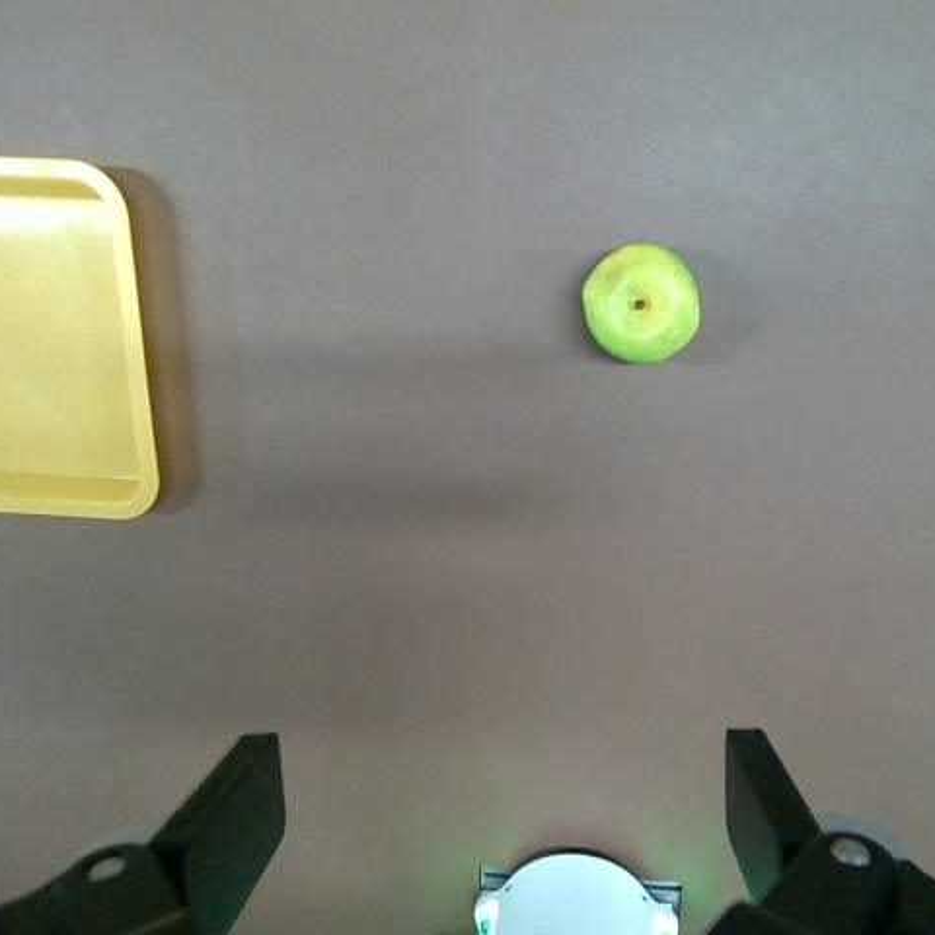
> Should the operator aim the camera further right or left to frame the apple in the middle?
Right
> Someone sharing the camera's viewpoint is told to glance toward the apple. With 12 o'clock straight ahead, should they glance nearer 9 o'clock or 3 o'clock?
3 o'clock
